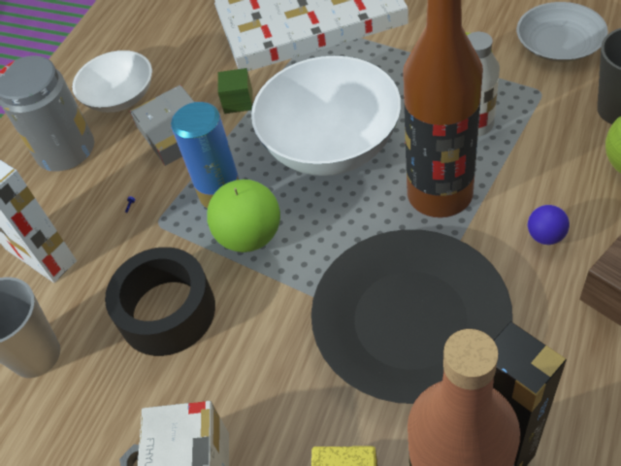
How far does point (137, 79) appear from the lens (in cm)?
105.3

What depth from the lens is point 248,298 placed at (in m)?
0.828

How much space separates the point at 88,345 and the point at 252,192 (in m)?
0.241

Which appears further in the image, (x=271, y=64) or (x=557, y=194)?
(x=271, y=64)

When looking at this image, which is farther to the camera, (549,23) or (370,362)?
(549,23)

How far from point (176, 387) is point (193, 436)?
123 millimetres

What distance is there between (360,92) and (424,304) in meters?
0.300

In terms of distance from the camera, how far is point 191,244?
88.1 centimetres

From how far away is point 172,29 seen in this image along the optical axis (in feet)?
3.669

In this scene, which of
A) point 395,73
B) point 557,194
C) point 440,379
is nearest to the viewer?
point 440,379

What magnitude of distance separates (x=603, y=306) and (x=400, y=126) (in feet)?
1.096

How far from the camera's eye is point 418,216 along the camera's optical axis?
2.835 ft

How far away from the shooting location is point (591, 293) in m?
0.755

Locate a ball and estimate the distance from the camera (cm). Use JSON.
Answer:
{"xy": [548, 224], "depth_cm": 79.0}

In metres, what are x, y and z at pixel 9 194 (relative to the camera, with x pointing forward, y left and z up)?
(0.762, 0.302, 0.038)

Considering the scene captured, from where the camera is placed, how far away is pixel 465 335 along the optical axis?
1.438 ft

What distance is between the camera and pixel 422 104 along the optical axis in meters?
0.726

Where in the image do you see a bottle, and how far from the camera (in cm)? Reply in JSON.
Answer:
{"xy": [464, 411], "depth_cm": 46.1}

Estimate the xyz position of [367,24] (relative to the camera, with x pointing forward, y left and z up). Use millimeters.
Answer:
(1042, -78, 285)
